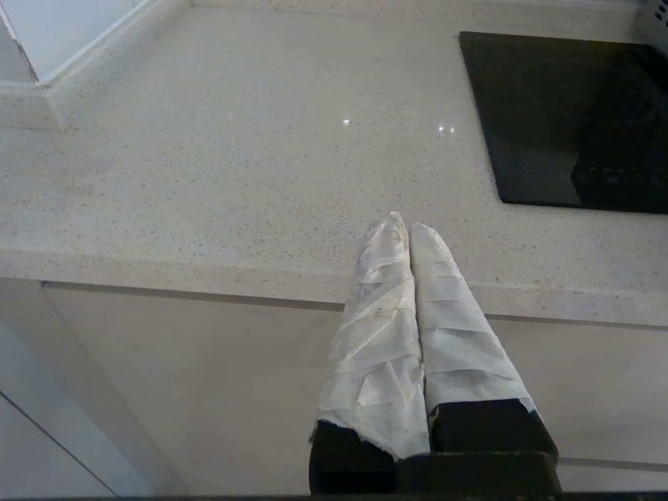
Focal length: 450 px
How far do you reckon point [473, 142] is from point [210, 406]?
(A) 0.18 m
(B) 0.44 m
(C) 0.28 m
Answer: (B) 0.44 m
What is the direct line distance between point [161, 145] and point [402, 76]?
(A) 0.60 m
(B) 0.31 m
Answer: (B) 0.31 m
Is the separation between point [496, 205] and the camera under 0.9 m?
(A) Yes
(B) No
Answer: (A) Yes
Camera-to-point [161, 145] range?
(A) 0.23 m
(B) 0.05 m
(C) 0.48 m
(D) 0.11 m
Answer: (C) 0.48 m
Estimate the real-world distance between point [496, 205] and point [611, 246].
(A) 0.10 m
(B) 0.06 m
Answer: (A) 0.10 m
